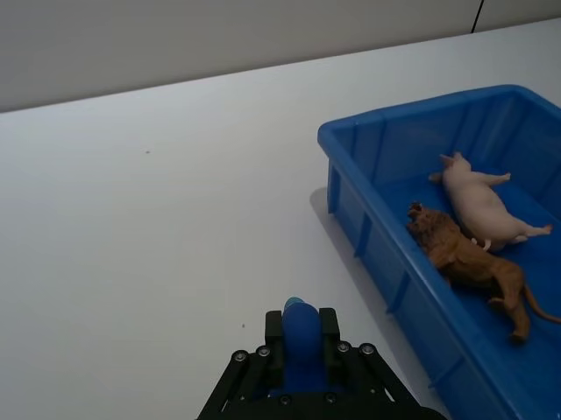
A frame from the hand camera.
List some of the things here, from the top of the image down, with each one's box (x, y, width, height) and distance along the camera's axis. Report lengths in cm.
- blue plastic bin: [318, 86, 243, 334]; 26.8 cm
- brown lion figurine: [407, 203, 154, 139]; 21.5 cm

